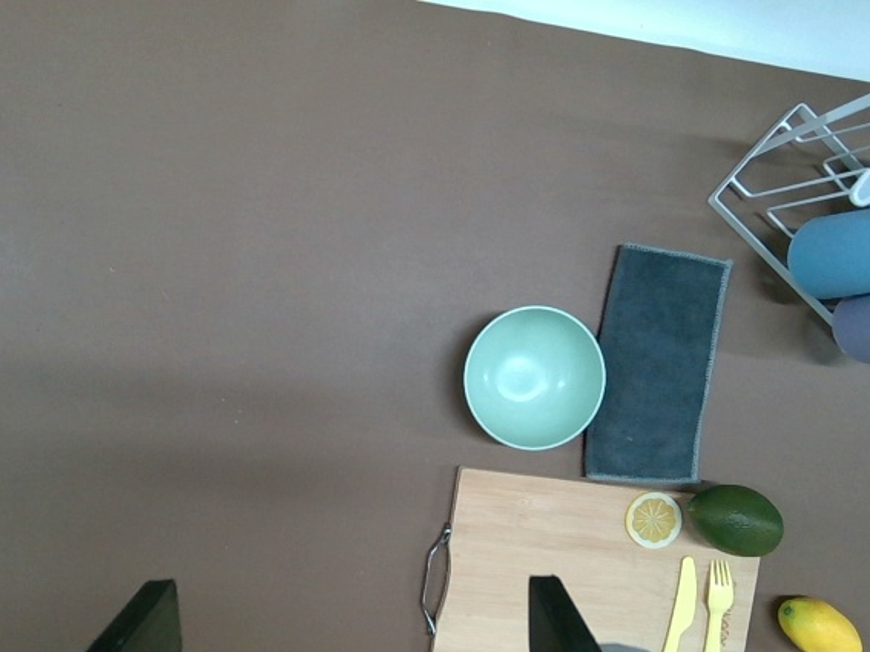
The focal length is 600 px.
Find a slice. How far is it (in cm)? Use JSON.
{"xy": [655, 513], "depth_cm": 60.0}
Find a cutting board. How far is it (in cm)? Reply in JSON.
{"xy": [522, 528], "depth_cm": 59.4}
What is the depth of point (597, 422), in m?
0.602
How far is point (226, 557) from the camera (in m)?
0.586
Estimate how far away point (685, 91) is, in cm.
59.5
